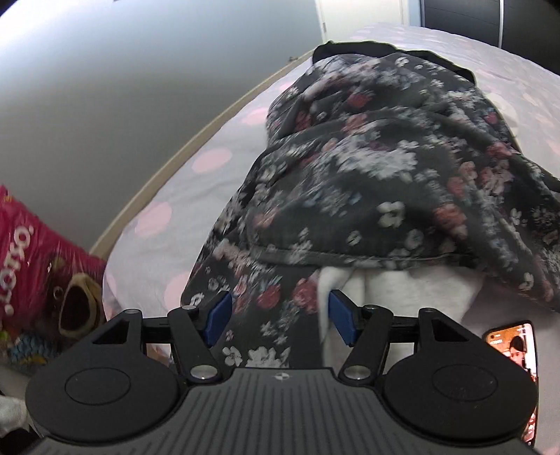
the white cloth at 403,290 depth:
15.2cm
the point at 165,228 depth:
36.7cm
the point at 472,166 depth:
16.8cm
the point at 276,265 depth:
18.1cm
